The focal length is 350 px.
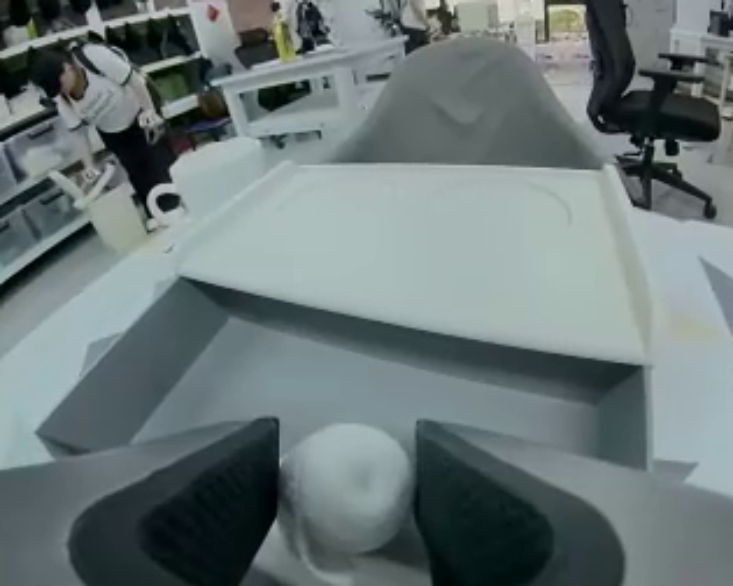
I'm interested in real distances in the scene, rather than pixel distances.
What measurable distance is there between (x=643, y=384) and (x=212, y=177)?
0.353 m

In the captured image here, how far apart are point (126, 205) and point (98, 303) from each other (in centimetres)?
205.3

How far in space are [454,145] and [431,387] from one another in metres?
0.581

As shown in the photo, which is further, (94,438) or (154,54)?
(154,54)

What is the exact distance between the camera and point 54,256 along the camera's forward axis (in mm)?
2034

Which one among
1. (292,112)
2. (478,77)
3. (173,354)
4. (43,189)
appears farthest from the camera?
(43,189)

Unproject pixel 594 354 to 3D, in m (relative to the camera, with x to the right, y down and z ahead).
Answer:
(0.079, 0.023, 0.112)

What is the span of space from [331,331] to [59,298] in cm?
224.7

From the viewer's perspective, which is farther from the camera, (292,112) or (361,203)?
(292,112)

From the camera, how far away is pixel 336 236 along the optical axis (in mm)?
194

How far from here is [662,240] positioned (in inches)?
9.80

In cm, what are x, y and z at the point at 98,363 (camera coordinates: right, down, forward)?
(-14.2, 4.2, 15.9)

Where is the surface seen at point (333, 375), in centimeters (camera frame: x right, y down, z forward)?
(-1.8, 4.7, 20.0)

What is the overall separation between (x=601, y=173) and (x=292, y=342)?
0.223m

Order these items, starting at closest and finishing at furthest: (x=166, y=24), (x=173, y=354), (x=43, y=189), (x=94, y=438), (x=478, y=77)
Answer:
(x=94, y=438), (x=173, y=354), (x=478, y=77), (x=43, y=189), (x=166, y=24)

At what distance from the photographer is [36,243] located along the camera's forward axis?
5.857ft

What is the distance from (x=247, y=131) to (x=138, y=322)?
1.383 metres

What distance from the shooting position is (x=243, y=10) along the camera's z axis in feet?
11.266

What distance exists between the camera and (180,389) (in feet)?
0.686

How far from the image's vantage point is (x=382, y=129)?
0.631 metres

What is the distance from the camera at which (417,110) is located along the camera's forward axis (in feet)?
2.034

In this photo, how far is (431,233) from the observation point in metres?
0.181
